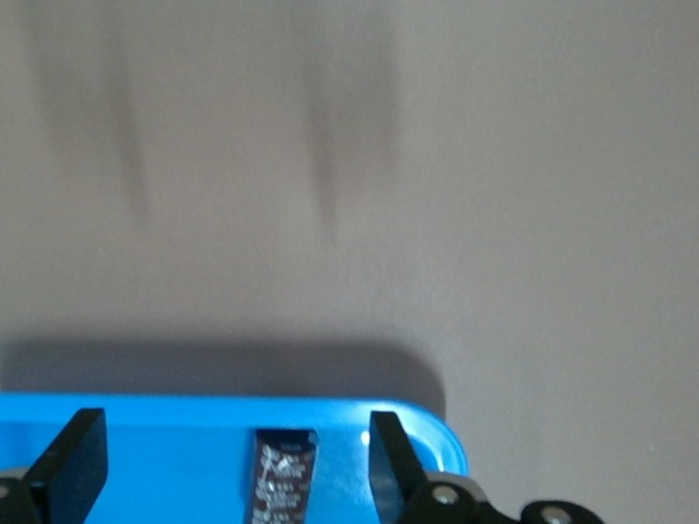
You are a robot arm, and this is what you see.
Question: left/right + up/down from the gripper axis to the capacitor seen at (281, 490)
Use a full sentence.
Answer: Aligning the claw with the capacitor seen at (281, 490) in the end effector's frame takes 0.015 m to the right and 0.056 m down.

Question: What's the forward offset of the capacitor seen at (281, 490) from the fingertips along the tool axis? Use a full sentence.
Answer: The capacitor seen at (281, 490) lies ahead of the gripper tips, along the gripper axis, by 0.075 m.

